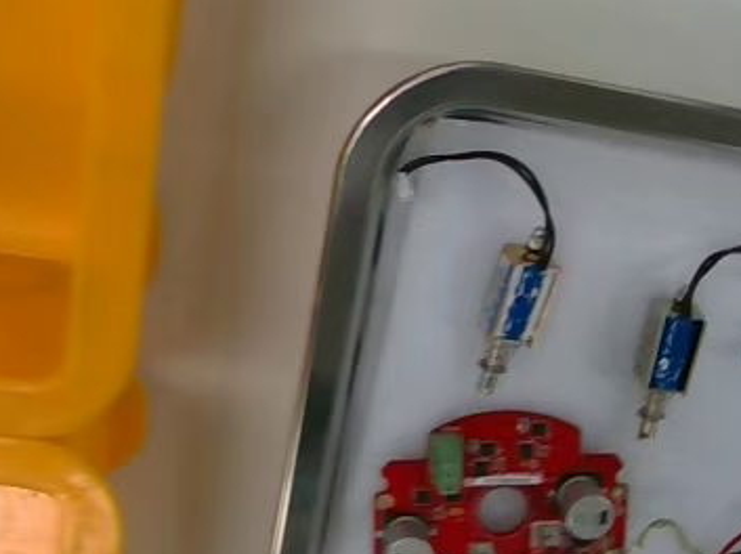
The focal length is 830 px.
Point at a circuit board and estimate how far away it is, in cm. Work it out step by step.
Position in the image: (488, 527)
Opposite edges: (374, 528), (624, 528)
Apparent span = 624 - 374 = 250 px
Physical span ≈ 9.1 cm
Depth = focal length × physical span / apparent span = 830 × 9.1 / 250 = 30.2 cm
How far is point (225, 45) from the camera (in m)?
0.244
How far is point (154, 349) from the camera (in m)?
0.271
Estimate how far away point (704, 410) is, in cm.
29.7
